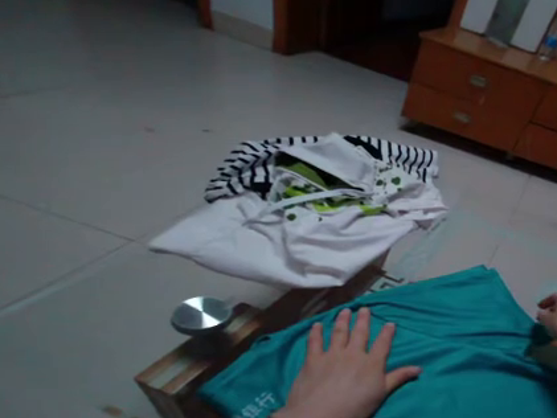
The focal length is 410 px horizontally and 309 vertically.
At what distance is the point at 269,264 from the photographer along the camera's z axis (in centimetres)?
51.2

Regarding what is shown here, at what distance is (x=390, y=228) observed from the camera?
0.541m

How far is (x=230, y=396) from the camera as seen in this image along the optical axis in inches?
14.18

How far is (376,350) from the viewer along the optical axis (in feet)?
1.274

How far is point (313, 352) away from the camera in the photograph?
0.395 metres

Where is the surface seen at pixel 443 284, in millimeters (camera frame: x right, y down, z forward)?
(189, 118, 480)

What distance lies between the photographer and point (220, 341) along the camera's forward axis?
20.75 inches

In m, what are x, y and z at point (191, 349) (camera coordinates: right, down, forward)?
(-0.094, 0.207, 0.514)

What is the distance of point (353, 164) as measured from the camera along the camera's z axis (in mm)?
588

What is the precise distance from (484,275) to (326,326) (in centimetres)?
22.2

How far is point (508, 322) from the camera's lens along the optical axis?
414 millimetres

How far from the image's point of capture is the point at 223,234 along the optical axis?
0.564 m

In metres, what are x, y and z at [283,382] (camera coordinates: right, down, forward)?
(-0.002, 0.203, 0.375)
